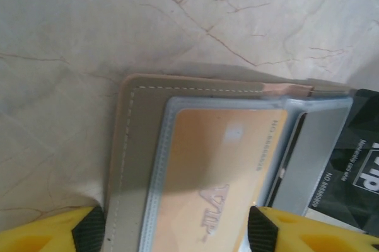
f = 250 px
Compare the tan card near (215, 182) and the black card near (354, 182): which is nearer the fingertips?
[1] the black card
[2] the tan card
Answer: [2] the tan card
